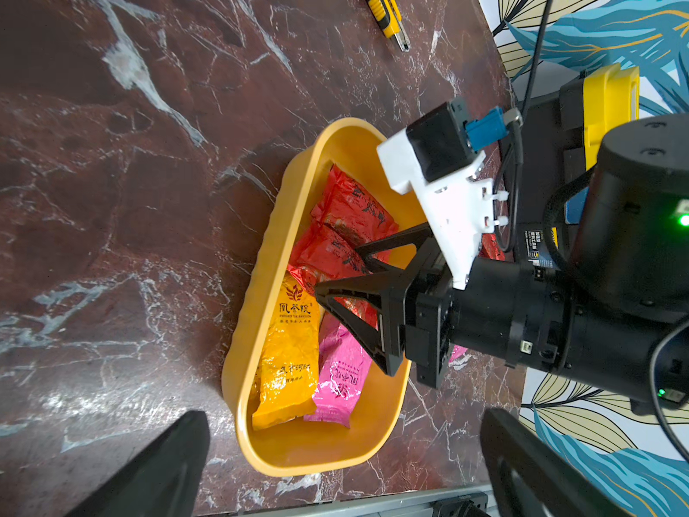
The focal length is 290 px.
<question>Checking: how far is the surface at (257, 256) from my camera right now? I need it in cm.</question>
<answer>around 23.9cm</answer>
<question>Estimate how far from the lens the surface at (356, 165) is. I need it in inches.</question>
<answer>around 10.9in</answer>
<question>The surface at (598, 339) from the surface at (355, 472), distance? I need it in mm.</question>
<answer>around 287mm</answer>
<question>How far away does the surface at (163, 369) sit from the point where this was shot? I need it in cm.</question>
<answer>around 19.8cm</answer>
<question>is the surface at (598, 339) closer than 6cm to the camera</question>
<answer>nope</answer>
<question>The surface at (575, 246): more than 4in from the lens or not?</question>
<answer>yep</answer>
